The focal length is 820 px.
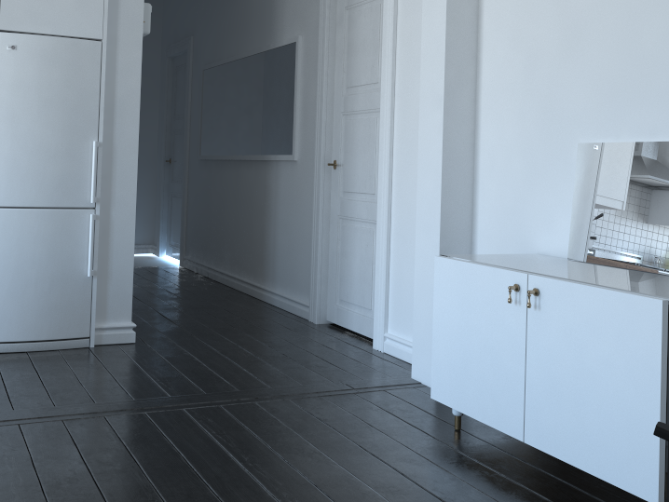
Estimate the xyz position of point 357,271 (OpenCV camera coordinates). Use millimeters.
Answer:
(149, 129, 5496)

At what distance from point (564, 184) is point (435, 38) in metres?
1.06

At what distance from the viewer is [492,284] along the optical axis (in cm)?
326

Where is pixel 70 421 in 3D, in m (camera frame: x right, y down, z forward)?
(-1.11, 0.71, 3.50)

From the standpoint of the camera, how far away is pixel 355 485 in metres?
2.97

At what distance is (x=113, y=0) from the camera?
4741 millimetres

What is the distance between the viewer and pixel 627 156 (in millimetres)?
3340

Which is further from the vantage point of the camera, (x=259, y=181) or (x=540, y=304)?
(x=259, y=181)

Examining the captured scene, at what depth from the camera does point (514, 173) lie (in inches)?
157

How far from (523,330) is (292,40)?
12.3 feet

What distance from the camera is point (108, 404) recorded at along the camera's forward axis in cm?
375

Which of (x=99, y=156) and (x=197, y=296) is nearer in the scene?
(x=99, y=156)

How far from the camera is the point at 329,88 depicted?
5733mm

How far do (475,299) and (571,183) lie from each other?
0.74m

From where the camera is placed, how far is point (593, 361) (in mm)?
2809

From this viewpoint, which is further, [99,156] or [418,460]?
[99,156]

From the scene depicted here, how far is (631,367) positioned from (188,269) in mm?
6402

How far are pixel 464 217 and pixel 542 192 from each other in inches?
21.3

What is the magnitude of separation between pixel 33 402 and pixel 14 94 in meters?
1.78

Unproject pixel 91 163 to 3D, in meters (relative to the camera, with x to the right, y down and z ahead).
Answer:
(-1.42, -0.51, 4.73)

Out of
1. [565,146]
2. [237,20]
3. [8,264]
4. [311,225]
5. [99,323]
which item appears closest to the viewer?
[565,146]

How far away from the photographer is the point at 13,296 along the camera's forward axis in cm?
460

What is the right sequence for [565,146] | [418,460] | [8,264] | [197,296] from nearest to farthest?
[418,460], [565,146], [8,264], [197,296]
